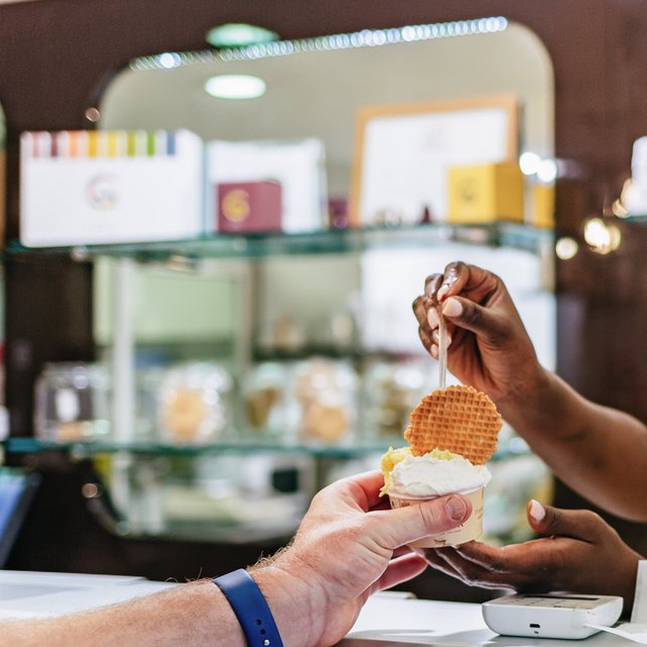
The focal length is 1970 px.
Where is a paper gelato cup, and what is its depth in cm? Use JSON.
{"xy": [455, 533], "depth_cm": 189.2}
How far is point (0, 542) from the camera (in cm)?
408.9
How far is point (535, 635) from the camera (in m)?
1.910
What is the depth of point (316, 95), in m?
6.039
